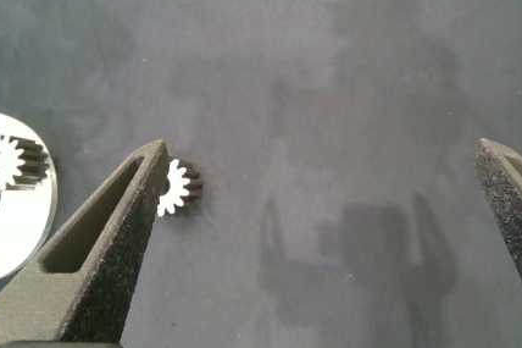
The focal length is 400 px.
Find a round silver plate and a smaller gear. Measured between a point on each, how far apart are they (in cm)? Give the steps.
Round silver plate: at (12, 236), depth ≈ 30.5 cm
Smaller gear: at (12, 167), depth ≈ 28.0 cm
Gap across the image ≈ 5.6 cm
Depth gap = 30.5 − 28.0 = 2.5 cm
Straight-line distance = √(gap across the image² + depth gap²) = √(5.6² + 2.5²) = 6.1 cm
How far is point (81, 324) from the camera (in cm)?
7.2
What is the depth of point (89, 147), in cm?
31.1
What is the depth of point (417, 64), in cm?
27.6
